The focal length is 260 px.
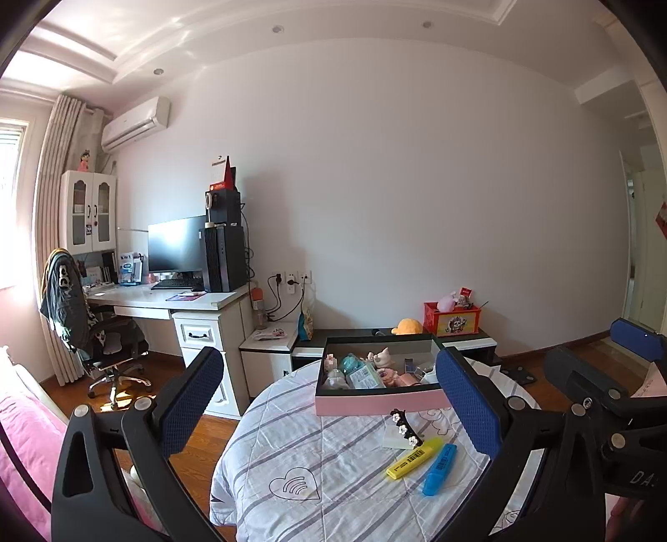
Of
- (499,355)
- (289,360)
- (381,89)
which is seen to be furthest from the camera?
(499,355)

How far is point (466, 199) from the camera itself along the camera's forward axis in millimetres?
1468

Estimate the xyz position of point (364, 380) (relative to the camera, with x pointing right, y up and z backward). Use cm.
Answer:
(6.8, -19.7, -44.4)

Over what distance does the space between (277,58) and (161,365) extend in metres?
2.657

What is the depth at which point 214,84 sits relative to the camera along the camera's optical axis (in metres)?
1.491

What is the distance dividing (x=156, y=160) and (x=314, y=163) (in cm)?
135.2

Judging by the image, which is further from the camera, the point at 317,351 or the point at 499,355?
the point at 499,355

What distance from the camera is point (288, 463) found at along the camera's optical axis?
11.42 inches

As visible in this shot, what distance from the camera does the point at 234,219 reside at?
4.695 feet

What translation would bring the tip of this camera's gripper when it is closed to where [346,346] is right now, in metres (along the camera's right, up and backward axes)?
(0.047, -0.146, -0.494)

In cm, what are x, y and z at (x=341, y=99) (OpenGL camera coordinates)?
(9.3, 118.1, -145.1)

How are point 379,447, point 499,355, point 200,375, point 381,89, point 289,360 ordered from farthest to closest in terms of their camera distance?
point 499,355
point 381,89
point 289,360
point 379,447
point 200,375

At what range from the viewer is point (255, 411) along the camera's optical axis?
41.5 centimetres

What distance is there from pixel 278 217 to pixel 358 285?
2.176ft

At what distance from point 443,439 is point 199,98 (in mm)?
2390

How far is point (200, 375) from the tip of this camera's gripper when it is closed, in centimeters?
6.7

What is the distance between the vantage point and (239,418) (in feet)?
4.073

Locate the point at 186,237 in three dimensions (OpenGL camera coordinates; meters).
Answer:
(-0.930, 0.242, -1.497)

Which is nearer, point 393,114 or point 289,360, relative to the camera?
point 289,360

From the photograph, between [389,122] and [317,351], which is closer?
[317,351]

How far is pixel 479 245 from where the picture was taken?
4.916 ft

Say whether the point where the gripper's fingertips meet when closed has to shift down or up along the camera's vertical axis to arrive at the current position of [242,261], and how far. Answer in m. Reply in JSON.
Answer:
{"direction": "up", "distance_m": 0.114}

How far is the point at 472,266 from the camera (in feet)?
4.988

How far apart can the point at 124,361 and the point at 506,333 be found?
8.996 ft

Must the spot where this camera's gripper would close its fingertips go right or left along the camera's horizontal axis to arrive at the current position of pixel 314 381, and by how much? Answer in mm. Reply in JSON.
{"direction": "left", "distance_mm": 29}

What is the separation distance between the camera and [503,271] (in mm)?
1500

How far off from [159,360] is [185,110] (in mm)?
2146
